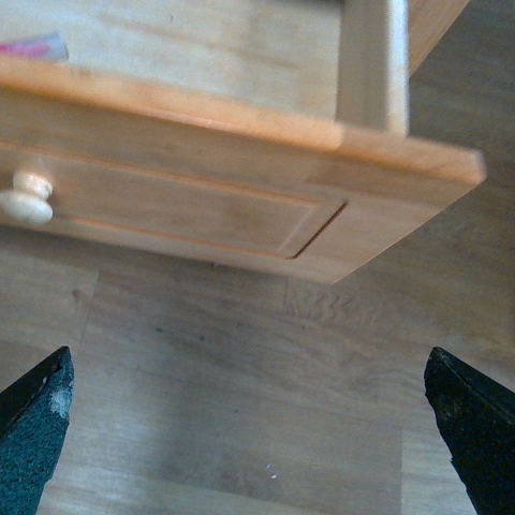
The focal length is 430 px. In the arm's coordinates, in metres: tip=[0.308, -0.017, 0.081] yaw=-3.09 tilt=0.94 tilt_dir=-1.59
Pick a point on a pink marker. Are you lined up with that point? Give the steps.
Pink marker: pixel (25, 46)
Going straight down, the gripper lands at: (170, 431)
Error right in the picture ≈ -0.116 m
Error up in the picture ≈ 0.213 m
Picture right, in the arm's axes = (cos(yaw), sin(yaw)) = (cos(-3.09), sin(-3.09)) = (-0.999, -0.052)
Picture up, in the arm's axes = (-sin(yaw), cos(yaw)) = (0.052, -0.999)
Move = error right × picture right + error up × picture up = -0.116 × (-0.999, -0.052) + 0.213 × (0.052, -0.999) = (0.127, -0.207) m
Target = tip + move = (0.308, -0.017) + (0.127, -0.207) = (0.435, -0.224) m
Distance to move = √(0.127² + (-0.207)²) = 0.243 m
Lined up (within 0.02 m)? 0.243 ≥ 0.02, so no
